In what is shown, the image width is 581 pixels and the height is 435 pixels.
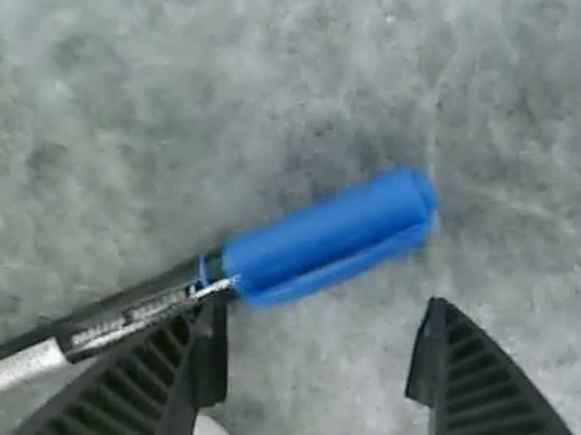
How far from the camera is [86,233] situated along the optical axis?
15.4 cm

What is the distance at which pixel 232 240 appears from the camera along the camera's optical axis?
0.145m

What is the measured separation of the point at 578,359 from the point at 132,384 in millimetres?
81

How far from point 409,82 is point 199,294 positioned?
57 mm

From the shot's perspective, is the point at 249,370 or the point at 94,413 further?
the point at 249,370

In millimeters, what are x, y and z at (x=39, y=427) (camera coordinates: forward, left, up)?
(95, 34, -28)

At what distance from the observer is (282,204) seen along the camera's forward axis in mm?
141

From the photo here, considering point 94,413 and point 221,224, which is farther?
point 221,224

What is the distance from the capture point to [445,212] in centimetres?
13.4

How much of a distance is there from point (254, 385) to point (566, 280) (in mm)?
65

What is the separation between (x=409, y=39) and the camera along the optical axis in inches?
5.14

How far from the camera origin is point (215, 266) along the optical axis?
135mm

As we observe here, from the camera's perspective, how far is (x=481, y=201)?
0.132m

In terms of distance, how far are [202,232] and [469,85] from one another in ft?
0.198

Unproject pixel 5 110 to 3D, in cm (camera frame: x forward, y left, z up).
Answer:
(15.7, 6.4, 2.4)

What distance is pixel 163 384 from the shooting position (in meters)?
0.109

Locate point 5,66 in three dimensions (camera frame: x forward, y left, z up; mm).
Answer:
(156, 63, 34)

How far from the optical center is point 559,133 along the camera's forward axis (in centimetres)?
12.7

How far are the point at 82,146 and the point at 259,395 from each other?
0.213ft

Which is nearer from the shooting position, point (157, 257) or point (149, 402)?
point (149, 402)
